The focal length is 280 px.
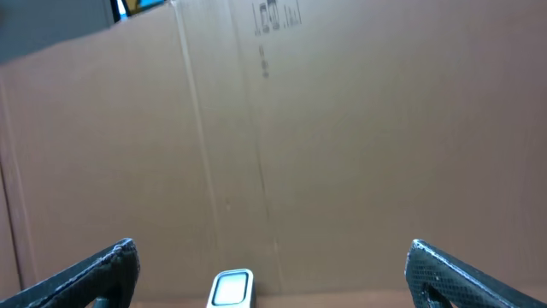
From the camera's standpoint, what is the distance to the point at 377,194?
619 mm

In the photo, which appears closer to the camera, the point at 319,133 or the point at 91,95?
the point at 319,133

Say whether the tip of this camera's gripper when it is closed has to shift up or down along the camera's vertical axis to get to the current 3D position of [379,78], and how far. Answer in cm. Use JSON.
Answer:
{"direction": "up", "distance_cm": 19.7}

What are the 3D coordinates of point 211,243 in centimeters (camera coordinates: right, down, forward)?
(-15.5, 23.7, 72.4)

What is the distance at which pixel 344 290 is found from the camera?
2.109ft

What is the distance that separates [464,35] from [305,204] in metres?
0.488

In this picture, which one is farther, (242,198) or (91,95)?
(91,95)

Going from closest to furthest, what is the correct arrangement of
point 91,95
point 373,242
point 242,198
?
point 373,242 → point 242,198 → point 91,95

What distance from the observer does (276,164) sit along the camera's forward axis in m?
0.671

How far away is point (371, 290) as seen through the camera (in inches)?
24.51

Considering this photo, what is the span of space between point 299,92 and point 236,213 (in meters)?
0.336

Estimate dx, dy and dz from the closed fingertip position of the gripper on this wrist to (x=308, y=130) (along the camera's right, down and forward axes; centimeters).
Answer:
(8.8, -8.7, 55.1)

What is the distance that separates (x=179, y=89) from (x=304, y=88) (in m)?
0.324

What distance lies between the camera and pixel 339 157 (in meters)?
0.633

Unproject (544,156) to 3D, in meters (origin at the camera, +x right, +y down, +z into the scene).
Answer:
(0.534, 0.008, 0.538)

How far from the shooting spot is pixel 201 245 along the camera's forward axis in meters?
0.731

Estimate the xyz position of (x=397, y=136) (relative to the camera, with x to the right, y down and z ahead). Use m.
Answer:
(0.274, -0.035, 0.601)

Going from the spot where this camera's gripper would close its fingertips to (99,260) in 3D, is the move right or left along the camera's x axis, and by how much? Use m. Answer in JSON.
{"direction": "left", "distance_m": 0.047}

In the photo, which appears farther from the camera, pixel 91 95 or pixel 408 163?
pixel 91 95

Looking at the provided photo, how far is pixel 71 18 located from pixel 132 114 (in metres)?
0.344

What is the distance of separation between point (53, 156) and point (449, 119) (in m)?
1.067

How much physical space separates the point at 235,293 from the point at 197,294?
0.222 m

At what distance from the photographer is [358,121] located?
0.618 meters

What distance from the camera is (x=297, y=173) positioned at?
660 mm

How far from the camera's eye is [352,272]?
641 millimetres

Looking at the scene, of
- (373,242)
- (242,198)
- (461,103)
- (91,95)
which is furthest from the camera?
(91,95)

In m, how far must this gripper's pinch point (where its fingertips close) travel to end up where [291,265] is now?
0.630
